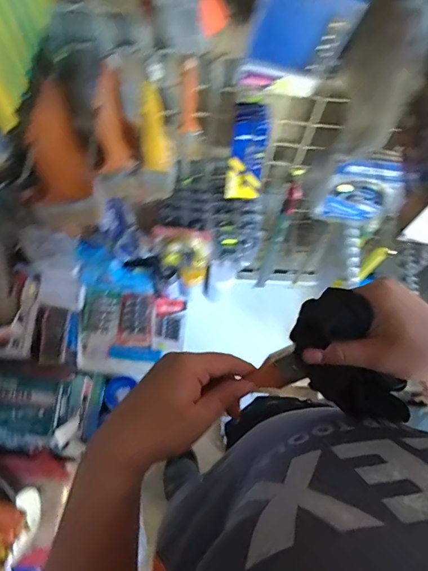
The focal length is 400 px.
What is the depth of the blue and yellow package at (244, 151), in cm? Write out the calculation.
Edge pixels: (256, 102), (241, 199)
Actual size ~ 15.5 cm
Apparent size = sqrt((256 - 241)**2 + (199 - 102)**2) = 98 px
Distance = focal length * actual size / apparent size = 400 * 15.5 / 98 = 63.3 cm
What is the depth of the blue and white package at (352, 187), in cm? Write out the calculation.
Edge pixels: (318, 203), (401, 203)
Actual size ~ 14.1 cm
Apparent size = 401 - 318 = 83 px
Distance = focal length * actual size / apparent size = 400 * 14.1 / 83 = 68.0 cm
